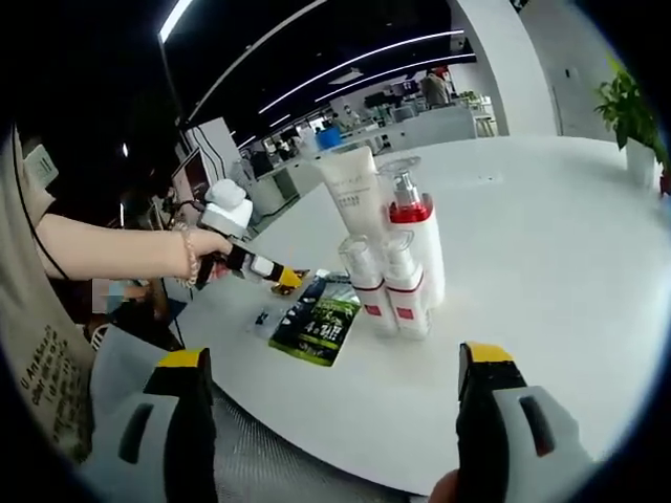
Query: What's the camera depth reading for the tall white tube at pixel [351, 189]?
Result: 20.3 centimetres
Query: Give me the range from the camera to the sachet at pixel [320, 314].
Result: 29.4 centimetres
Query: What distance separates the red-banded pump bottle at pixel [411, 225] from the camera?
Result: 17.9 centimetres
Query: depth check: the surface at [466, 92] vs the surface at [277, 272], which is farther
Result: the surface at [466, 92]
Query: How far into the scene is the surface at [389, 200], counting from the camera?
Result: 18.6 centimetres
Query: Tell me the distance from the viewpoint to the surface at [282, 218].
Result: 78.1 centimetres
